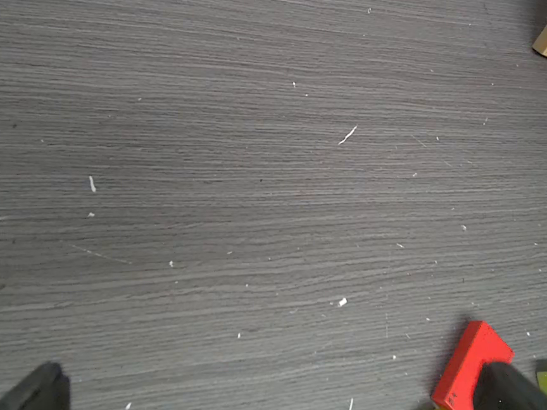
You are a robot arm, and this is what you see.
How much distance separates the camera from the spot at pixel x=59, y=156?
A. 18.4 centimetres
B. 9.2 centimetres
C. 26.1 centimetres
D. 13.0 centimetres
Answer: C. 26.1 centimetres
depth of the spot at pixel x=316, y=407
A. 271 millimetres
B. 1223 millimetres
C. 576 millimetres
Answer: A. 271 millimetres
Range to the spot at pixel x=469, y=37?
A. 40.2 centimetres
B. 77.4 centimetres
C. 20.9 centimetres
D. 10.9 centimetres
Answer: A. 40.2 centimetres
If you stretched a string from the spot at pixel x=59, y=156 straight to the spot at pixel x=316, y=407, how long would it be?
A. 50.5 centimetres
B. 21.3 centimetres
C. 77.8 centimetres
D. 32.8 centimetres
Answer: B. 21.3 centimetres
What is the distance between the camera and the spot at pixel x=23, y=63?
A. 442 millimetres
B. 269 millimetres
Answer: B. 269 millimetres
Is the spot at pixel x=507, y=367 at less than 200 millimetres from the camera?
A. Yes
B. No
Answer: A. Yes
